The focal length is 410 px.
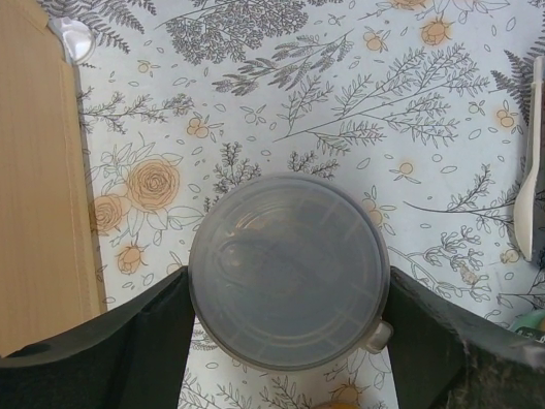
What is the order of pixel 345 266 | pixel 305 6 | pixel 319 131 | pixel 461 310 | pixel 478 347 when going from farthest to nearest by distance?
pixel 305 6 > pixel 319 131 > pixel 345 266 > pixel 461 310 > pixel 478 347

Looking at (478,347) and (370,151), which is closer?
(478,347)

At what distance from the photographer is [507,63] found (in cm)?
28.5

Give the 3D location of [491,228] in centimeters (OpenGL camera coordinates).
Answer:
(14.6, -1.6, -26.0)

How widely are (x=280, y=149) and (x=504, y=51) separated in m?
0.177

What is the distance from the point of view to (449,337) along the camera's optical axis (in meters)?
0.085

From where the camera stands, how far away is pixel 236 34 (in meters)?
0.315

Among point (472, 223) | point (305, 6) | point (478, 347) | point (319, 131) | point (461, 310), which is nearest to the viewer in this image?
point (478, 347)

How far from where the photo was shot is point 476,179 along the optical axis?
0.269 m

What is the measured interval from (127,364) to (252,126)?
229mm

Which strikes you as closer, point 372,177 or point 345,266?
point 345,266

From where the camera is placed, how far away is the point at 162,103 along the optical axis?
12.16 inches

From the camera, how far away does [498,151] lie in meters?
0.271

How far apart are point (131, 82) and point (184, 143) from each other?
0.067 m

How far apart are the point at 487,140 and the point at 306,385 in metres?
0.206

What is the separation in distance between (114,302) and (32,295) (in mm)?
74

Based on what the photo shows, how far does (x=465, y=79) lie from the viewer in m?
0.286

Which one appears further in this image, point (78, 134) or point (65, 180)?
point (78, 134)

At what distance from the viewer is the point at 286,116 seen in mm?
295

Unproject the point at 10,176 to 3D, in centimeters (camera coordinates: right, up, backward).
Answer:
(-13.6, 1.5, -21.7)

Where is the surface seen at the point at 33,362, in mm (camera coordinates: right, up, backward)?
(-39, -26, -65)

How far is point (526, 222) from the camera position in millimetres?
240

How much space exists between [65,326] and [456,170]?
10.40 inches
